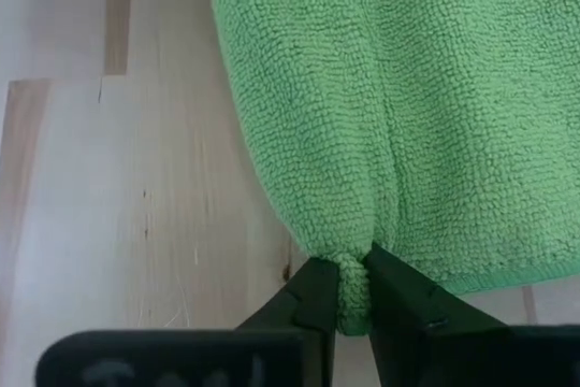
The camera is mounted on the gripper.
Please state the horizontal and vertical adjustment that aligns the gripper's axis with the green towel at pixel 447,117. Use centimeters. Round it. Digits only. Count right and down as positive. +3, -4
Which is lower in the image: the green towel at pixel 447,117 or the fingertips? the fingertips
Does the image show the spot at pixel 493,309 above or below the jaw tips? below
